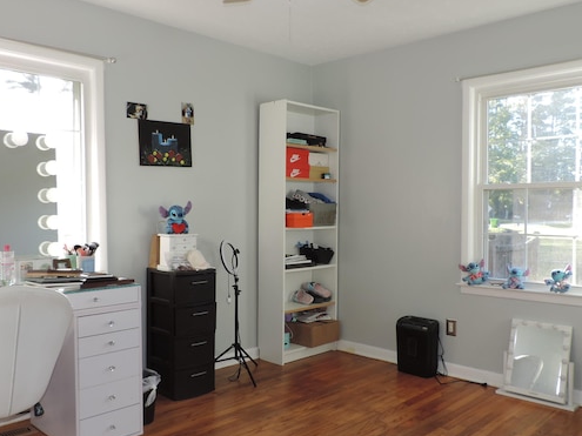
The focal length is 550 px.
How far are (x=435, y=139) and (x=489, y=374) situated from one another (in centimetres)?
178

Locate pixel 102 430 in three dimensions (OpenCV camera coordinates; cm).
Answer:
(-98, 111, 280)

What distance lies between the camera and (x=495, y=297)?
12.7ft

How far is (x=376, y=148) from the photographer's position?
15.0ft

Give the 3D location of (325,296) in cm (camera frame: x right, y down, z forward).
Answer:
(30, 69, 475)

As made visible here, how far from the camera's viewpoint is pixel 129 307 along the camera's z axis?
2.94 meters

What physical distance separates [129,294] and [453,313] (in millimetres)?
2417

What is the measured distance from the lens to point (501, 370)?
383 centimetres

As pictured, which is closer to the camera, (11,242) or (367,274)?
(11,242)

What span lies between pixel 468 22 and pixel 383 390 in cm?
265

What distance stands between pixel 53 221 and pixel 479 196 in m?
2.96

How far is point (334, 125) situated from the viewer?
4.83m

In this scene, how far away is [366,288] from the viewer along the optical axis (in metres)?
4.63

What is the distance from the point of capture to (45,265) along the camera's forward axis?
3049 millimetres

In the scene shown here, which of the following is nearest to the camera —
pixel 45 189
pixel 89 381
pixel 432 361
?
pixel 89 381

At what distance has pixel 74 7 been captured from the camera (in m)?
3.46

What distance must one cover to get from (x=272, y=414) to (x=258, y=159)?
2114 mm

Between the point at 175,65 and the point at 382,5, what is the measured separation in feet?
4.98

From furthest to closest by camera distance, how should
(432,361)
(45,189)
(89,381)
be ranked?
(432,361) > (45,189) > (89,381)

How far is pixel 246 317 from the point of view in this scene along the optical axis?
4487 mm

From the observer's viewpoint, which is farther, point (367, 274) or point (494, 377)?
point (367, 274)

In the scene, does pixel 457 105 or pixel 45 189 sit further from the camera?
pixel 457 105

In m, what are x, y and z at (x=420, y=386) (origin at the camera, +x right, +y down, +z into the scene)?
(0.92, 1.20, 3.85)
